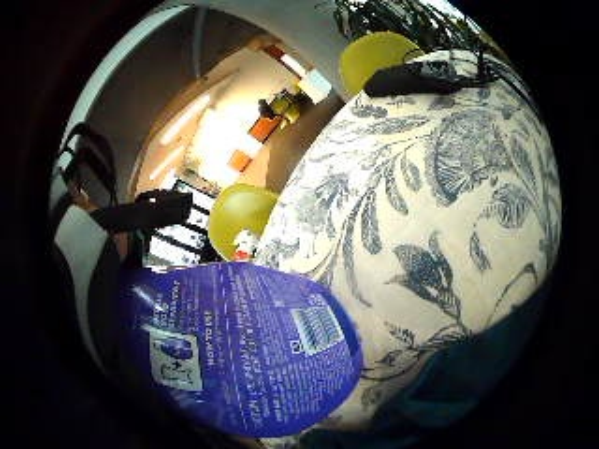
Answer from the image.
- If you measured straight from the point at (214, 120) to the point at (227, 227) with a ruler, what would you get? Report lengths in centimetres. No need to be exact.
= 136
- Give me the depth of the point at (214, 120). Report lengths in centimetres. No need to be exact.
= 114
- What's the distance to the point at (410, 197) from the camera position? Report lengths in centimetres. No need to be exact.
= 9
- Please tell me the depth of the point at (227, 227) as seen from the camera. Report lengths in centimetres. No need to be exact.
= 55
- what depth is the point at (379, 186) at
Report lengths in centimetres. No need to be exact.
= 12
